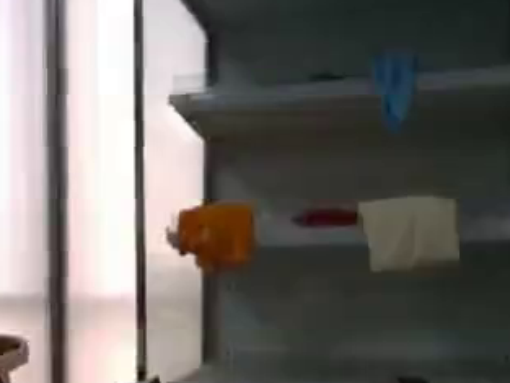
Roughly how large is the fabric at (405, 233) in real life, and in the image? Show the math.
True span ≈ 19.3 cm
Edge pixels: (366, 237), (457, 228)
Span in pixels = √((457 - 366)² + (237 - 228)²) = 91 px
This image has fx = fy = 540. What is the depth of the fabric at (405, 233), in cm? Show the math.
Depth = focal length · true span / span in pixels = 540 · 19.3 / 91 = 114.5 cm
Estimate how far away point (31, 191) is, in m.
2.10
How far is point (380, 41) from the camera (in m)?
1.58
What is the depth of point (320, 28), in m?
1.62
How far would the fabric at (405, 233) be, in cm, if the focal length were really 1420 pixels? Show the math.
Depth = focal length · true span / span in pixels = 1420 · 19.3 / 91 = 301.2 cm
